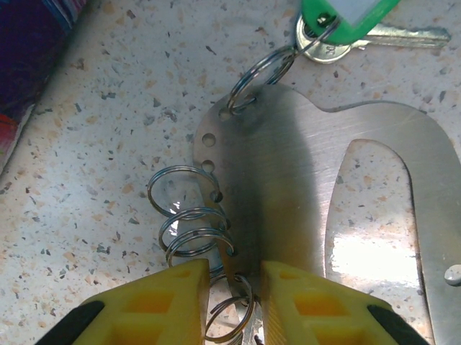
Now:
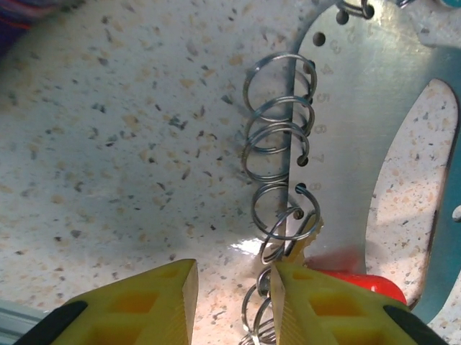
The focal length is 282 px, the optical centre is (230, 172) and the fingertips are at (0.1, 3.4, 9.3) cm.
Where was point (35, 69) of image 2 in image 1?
out of view
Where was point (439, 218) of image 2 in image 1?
[426, 283]
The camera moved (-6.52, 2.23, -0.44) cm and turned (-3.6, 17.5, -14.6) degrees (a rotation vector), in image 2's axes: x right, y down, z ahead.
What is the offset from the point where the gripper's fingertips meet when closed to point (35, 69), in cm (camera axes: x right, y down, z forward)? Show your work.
Match in image 1: out of view, so can't triangulate
Estimated depth ≈ 8.2 cm
Right of the camera = (x − centre x) × depth / focal length = (35 − 230) × 8.2 / 282 = -5.7 cm
Down from the camera = (y − centre y) × depth / focal length = (69 − 172) × 8.2 / 282 = -3.0 cm
From the fingertips = (right, down, depth) − fingertips = (-5.7, -3.0, 8.2) − (0.1, 3.4, 9.3) = (-5.8, -6.4, -1.1) cm
Between the fingers? no
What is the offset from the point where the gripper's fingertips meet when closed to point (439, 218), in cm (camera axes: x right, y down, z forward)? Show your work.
Match in image 1: (426, 283)
Lens distortion: small
With the camera's turn undone = (426, 283) rotated by (3.6, -17.5, 14.6) degrees = (290, 279)
Parallax in x = 290 − 439 = -149 px
Pixels from centre = 290 − 230 = 60 px
Depth = (focal length × move right − pixels from centre × move ahead) / parallax = (282 × (-6.52) − 60 × (-0.44)) / (-149) = (-1838.64 − (-26.4)) / (-149) = -1812.24 / (-149) = 12.2 cm
Right of the camera = (x − centre x) × depth / focal length = (439 − 230) × 12.2 / 282 = 9.0 cm
Down from the camera = (y − centre y) × depth / focal length = (218 − 172) × 12.2 / 282 = 2.0 cm
From the fingertips = (right, down, depth) − fingertips = (9.0, 2.0, 12.2) − (0.1, 3.4, 9.3) = (8.9, -1.4, 2.9) cm
Between the fingers? no
